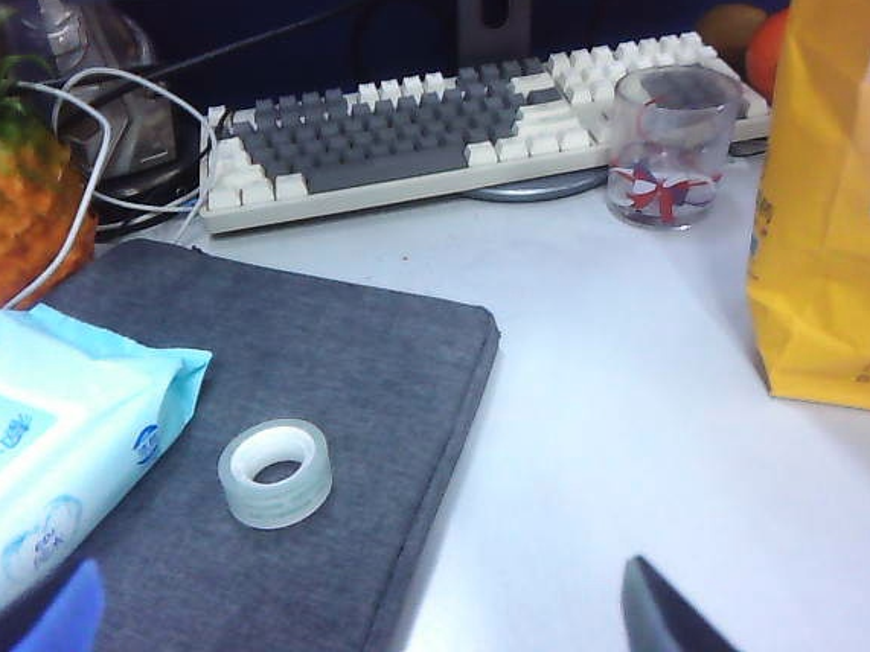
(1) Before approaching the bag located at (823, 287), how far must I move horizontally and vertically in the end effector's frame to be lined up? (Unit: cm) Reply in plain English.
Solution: Shift 19.0 centimeters to the right and 7.5 centimeters down.
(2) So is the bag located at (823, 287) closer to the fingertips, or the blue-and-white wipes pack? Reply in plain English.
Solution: Pretty sure it's the blue-and-white wipes pack.
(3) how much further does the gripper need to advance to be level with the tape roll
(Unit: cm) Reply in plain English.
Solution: Still 14.0 centimeters.
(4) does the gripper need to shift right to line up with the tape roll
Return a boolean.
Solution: False
